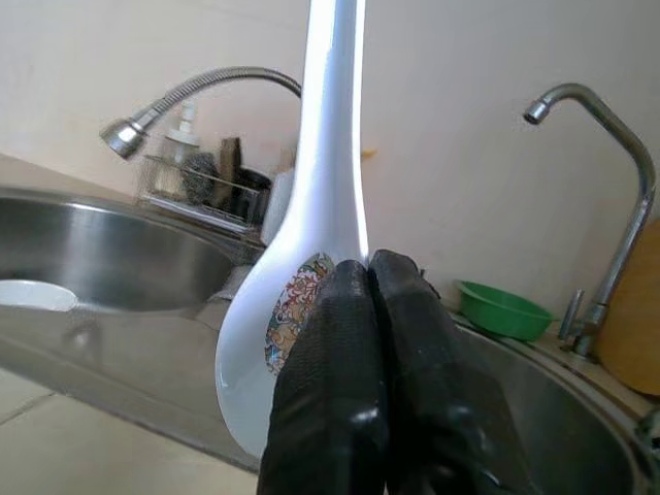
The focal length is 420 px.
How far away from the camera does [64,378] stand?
0.861 feet

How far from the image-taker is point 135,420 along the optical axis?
24.4 centimetres

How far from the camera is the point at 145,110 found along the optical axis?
0.506m

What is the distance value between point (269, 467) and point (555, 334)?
27.96 inches

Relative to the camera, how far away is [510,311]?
58.0 centimetres

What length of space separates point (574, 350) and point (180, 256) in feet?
2.014

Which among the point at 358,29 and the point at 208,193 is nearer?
the point at 358,29

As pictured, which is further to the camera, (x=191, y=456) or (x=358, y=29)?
(x=191, y=456)

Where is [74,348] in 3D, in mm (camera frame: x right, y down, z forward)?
(-182, 75, 298)

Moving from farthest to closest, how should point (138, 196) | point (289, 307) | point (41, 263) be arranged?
1. point (138, 196)
2. point (41, 263)
3. point (289, 307)

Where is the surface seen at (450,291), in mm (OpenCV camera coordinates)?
(206, 84, 721)

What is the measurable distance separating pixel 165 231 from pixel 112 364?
1.361ft

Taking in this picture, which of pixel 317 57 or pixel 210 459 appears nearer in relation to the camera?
pixel 317 57

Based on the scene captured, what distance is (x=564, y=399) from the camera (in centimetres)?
48.8

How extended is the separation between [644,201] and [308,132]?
62.9 centimetres

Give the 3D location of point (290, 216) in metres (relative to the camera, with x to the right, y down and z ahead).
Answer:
(-0.012, -0.008, 0.126)

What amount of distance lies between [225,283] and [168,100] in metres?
0.250

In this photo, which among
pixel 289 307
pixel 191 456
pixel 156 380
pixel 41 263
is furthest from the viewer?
pixel 41 263

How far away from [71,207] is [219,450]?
0.552 m

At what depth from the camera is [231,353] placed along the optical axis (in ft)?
0.390

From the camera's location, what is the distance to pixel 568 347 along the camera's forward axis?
0.615 meters

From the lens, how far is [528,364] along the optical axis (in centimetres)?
55.0

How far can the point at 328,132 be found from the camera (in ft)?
0.401
